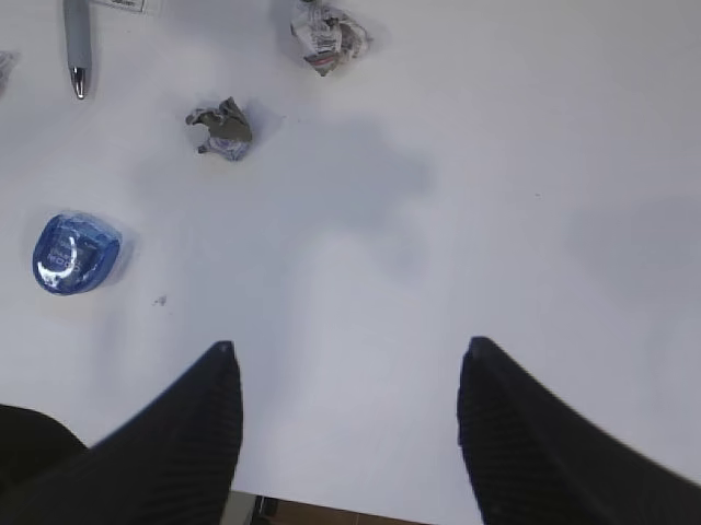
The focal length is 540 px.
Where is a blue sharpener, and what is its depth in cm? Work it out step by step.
Position in the image: (71, 253)
Edge pixels: (55, 295), (94, 216)
Apparent size = √((94 − 55)² + (295 − 216)²) = 88 px
True size ≈ 4.8 cm
Distance = focal length × true size / apparent size = 540 × 4.8 / 88 = 29.5 cm
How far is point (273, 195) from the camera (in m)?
0.311
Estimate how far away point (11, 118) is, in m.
0.305
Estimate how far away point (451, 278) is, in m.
0.316
